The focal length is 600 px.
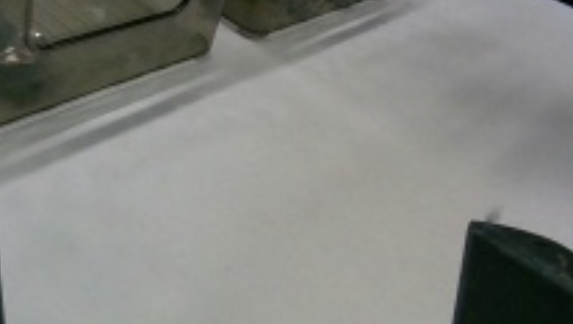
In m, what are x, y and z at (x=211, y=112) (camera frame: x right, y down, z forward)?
(-0.034, -0.022, 0.272)

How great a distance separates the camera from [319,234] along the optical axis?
9.19 inches

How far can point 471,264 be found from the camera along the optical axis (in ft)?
0.317

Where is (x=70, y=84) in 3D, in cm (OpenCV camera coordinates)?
(-8.6, -3.1, 23.3)

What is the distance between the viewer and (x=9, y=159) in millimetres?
208

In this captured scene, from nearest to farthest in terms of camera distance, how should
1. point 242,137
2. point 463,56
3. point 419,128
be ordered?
point 242,137 → point 419,128 → point 463,56

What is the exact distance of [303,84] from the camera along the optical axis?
0.317 metres

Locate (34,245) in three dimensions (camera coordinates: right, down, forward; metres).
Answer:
(-0.081, 0.026, 0.183)

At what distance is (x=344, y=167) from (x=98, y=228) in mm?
118

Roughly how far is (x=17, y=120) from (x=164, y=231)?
7.6 cm

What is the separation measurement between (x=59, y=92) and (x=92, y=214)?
59mm

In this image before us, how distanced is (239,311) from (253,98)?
0.127 meters

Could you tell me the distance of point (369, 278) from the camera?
8.82 inches

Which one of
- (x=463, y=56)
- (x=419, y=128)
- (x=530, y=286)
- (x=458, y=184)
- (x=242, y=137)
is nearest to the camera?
(x=530, y=286)

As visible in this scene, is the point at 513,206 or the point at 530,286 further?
the point at 513,206

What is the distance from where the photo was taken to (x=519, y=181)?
31.0 centimetres

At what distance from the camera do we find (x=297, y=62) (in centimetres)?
33.4

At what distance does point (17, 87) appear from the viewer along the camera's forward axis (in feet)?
0.689

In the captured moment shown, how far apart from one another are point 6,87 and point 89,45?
1.50 inches

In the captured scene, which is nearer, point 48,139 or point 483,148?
point 48,139

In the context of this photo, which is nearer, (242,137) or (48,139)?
(48,139)

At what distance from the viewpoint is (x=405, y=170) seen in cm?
28.6

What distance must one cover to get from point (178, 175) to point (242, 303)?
0.204 ft
